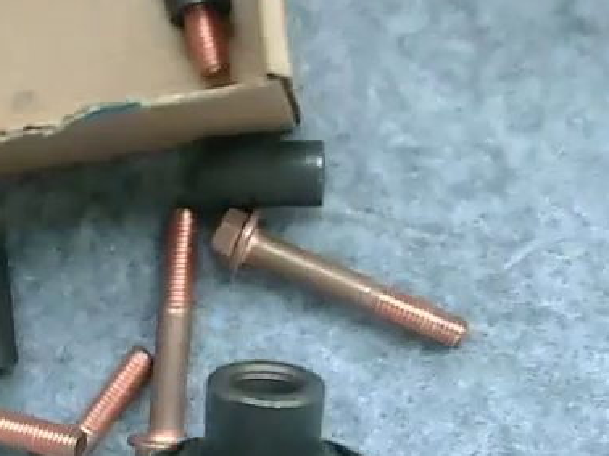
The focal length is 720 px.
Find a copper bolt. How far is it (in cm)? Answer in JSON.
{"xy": [337, 276], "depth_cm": 20.2}
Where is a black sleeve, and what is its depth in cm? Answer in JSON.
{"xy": [261, 416], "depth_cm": 10.2}
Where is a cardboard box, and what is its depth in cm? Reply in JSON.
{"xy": [37, 134], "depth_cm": 16.6}
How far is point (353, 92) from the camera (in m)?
0.206
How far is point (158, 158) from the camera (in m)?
0.213
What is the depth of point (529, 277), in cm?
20.5
